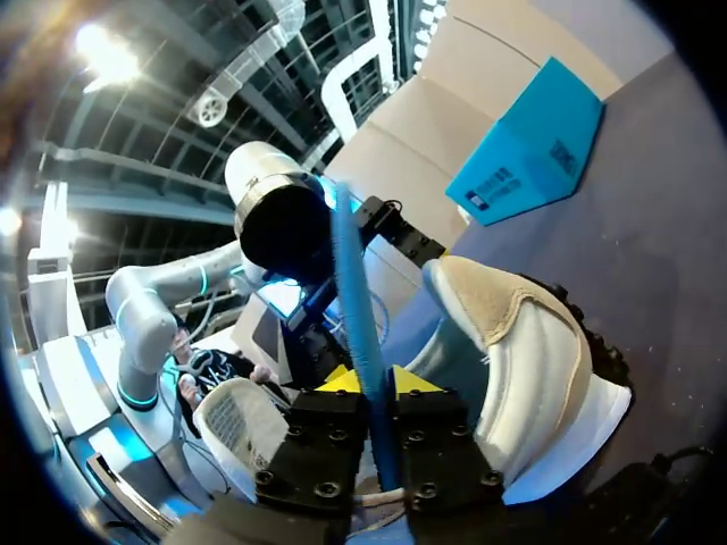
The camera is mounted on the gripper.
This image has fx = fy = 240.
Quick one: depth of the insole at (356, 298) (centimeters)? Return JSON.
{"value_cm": 10.3}
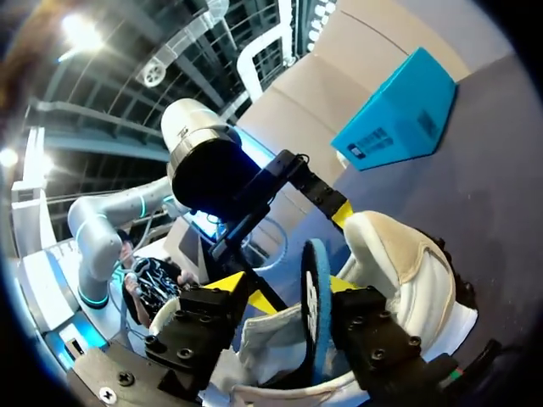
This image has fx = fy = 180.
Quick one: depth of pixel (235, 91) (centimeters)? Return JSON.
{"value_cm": 485.7}
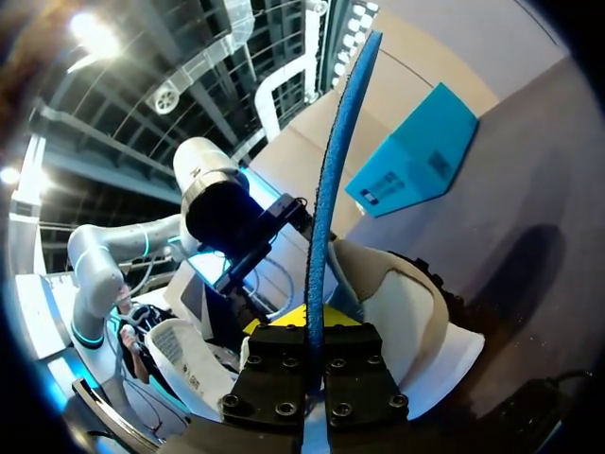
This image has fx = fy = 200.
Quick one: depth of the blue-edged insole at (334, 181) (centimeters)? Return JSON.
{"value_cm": 7.5}
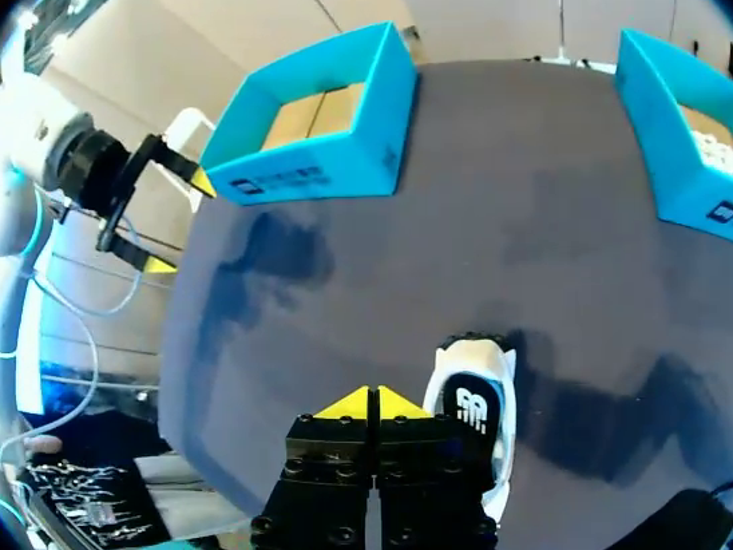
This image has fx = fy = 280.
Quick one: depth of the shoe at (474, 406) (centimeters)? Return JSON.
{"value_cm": 22.0}
